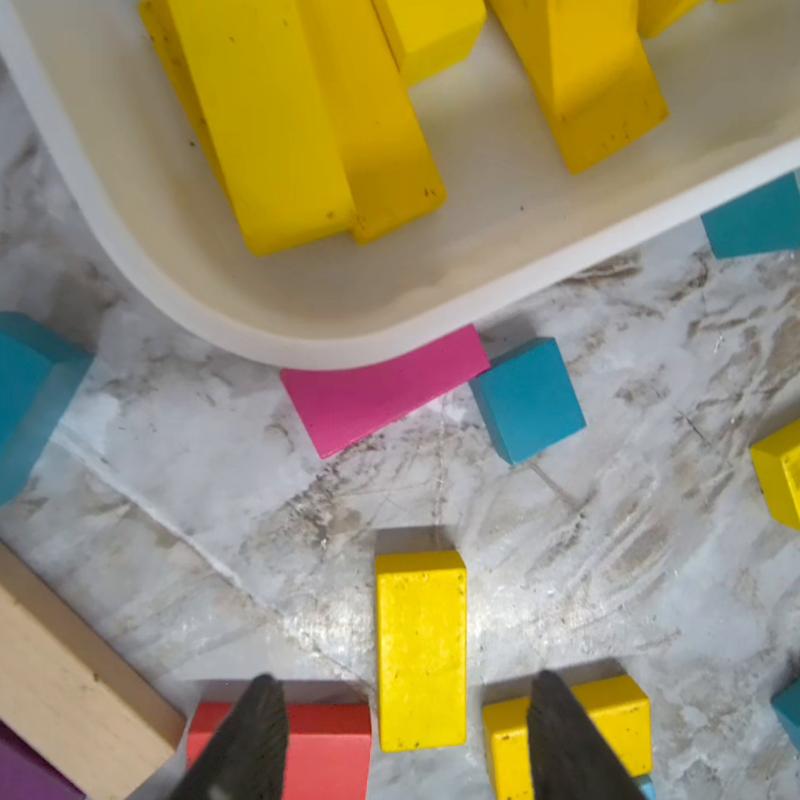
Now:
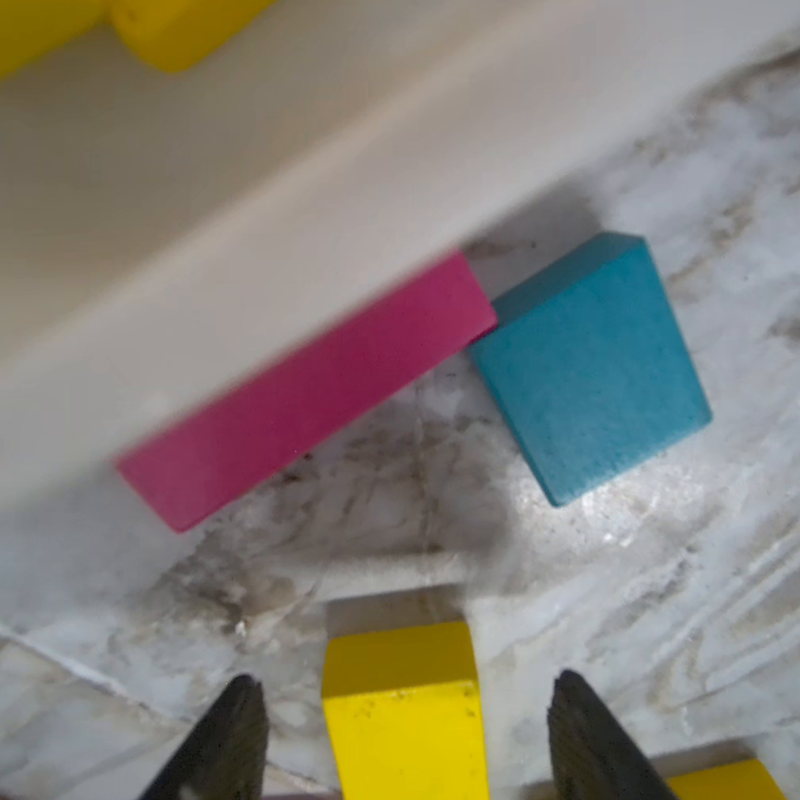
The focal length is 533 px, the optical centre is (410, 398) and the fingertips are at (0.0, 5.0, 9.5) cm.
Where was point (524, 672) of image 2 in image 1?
[489, 590]
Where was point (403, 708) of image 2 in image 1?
[424, 584]
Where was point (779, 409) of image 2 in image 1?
[623, 437]
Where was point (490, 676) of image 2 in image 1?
[471, 589]
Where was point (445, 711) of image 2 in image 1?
[447, 589]
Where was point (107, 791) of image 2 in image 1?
[207, 667]
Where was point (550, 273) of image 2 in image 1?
[513, 351]
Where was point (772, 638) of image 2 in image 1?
[630, 582]
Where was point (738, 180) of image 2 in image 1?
[597, 321]
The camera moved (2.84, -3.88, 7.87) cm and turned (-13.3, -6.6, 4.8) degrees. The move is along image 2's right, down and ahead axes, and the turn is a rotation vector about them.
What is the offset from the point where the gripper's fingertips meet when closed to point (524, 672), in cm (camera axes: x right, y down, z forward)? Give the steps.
Match in image 1: (489, 590)
Lens distortion: small
Corrected for the turn = (489, 590) rotated by (13.3, 6.6, -4.8) degrees = (558, 452)
Shift in y = 452 - 672 = -220 px
Pixels from centre = 452 - 398 = 54 px
Depth = (focal length * move down - pixels from centre * move ahead) / shift = (533 * (-3.88) - 54 * 7.87) / (-220) = (-2068.04 - 424.98) / (-220) = -2493.02 / (-220) = 11.3 cm
Right of the camera: about 2.4 cm
Down from the camera: about 5.5 cm
Offset = (right, down, depth) - fingertips = (2.4, 5.5, 11.3) - (0.0, 5.0, 9.5) = (2.4, 0.5, 1.8) cm
Would closing now pinch that exact spot? maybe
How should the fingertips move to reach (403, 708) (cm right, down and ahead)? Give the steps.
Match in image 1: (424, 584)
Lens distortion: small
Corrected for the turn = (424, 584) rotated by (13.3, 6.6, -4.8) degrees = (494, 450)
Shift in y = 450 - 708 = -258 px
Pixels from centre = 450 - 398 = 52 px
Depth = (focal length * move down - pixels from centre * move ahead) / shift = (533 * (-3.88) - 52 * 7.87) / (-258) = (-2068.04 - 409.24) / (-258) = -2477.28 / (-258) = 9.6 cm
Right of the camera: about -0.1 cm
Down from the camera: about 5.2 cm
Offset = (right, down, depth) - fingertips = (-0.1, 5.2, 9.6) - (0.0, 5.0, 9.5) = (-0.1, 0.2, 0.1) cm
Would closing now pinch that exact spot? yes
